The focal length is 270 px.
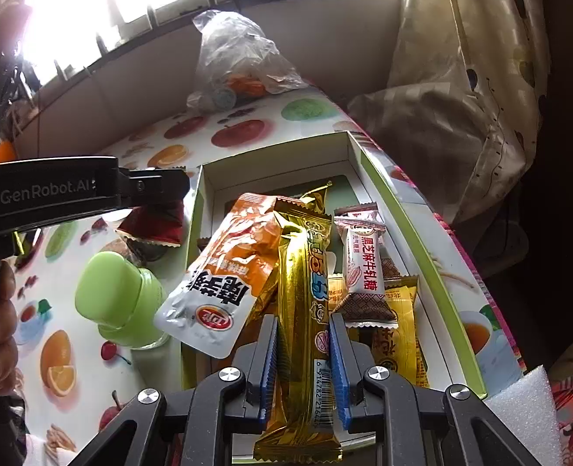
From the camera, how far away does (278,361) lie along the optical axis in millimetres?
96

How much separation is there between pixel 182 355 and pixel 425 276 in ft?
0.479

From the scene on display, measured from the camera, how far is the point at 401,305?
5.17 inches

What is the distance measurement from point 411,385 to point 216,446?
5.7 centimetres

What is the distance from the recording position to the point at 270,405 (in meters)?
0.070

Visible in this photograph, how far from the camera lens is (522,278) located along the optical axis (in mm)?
568

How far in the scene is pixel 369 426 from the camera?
5.8 cm

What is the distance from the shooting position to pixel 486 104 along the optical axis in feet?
1.134

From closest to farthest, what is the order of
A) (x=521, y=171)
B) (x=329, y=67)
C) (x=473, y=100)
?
(x=521, y=171) < (x=473, y=100) < (x=329, y=67)

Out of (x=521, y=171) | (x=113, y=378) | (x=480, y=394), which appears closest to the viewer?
(x=480, y=394)

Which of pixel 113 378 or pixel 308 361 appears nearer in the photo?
pixel 308 361

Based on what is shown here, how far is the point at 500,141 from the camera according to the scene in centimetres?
36.8

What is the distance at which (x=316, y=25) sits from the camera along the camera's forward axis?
0.476m

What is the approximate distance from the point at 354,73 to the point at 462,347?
64.6cm

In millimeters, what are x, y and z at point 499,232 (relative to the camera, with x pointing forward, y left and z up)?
(475, -486, 11)

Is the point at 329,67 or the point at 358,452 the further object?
the point at 329,67

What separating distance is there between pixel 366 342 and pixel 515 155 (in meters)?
0.489

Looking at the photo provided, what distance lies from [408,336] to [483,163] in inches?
17.95

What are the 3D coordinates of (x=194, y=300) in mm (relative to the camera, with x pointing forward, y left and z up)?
(142, 52, -37)

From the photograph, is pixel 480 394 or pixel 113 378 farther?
pixel 113 378

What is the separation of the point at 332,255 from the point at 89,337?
0.228 m

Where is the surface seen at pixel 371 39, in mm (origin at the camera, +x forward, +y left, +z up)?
(504, -195, 473)

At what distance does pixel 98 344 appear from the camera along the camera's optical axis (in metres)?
0.179
